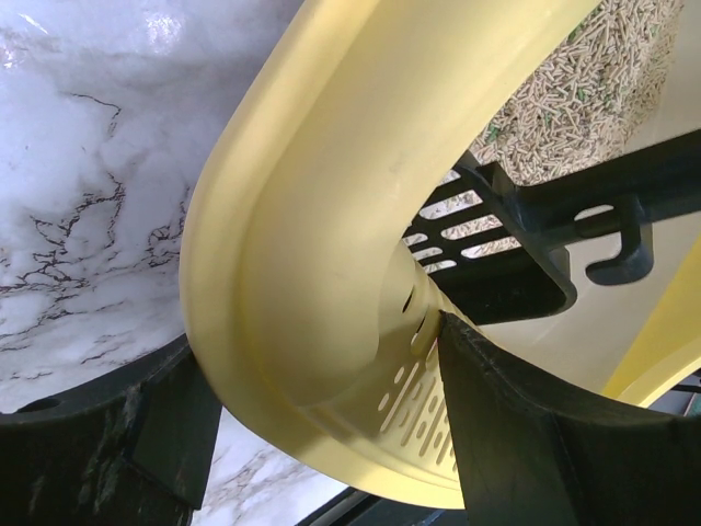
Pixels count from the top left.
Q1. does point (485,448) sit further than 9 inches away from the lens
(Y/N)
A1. N

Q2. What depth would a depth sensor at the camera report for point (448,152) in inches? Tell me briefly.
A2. About 3.6 inches from the camera.

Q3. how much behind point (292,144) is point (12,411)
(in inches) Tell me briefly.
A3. Looks like 2.6 inches.

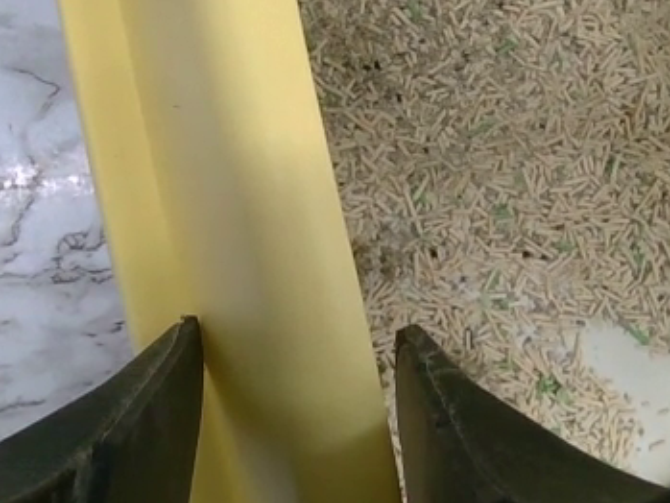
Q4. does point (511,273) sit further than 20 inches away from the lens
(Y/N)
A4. N

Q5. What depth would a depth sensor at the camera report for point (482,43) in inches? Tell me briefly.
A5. About 9.5 inches from the camera.

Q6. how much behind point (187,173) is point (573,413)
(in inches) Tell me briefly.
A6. Looks like 5.0 inches.

